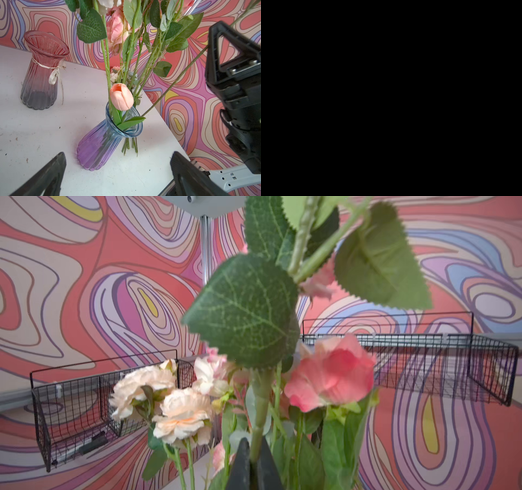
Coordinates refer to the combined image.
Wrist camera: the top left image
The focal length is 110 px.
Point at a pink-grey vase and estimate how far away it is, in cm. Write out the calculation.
Pixel: (41, 76)
Opposite edges: (42, 109), (47, 32)
Size in pixels = sqrt((47 - 42)^2 + (109 - 32)^2) = 77 px
Actual size ≈ 22.9 cm
Distance = focal length * actual size / size in pixels = 110 * 22.9 / 77 = 32.7 cm
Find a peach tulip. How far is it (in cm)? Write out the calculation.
Pixel: (121, 96)
Opposite edges: (111, 101), (131, 92)
Size in pixels = sqrt((131 - 111)^2 + (101 - 92)^2) = 22 px
Actual size ≈ 3.3 cm
Distance = focal length * actual size / size in pixels = 110 * 3.3 / 22 = 16.5 cm
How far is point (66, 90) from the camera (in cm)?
49.7
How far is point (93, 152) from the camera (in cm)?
29.7
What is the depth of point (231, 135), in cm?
23.7
